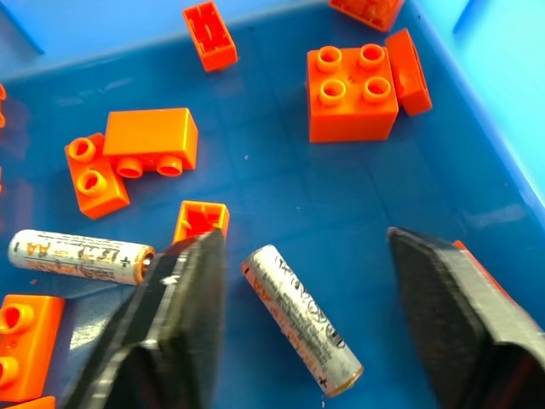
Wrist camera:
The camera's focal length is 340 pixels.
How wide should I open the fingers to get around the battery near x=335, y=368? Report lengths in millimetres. 13 mm.
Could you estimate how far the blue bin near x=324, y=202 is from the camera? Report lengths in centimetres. 12.7 cm.
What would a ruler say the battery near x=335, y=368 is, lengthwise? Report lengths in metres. 0.048 m.
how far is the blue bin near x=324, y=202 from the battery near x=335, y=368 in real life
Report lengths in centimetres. 5.7 cm.
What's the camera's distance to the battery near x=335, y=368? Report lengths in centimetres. 9.6 cm.
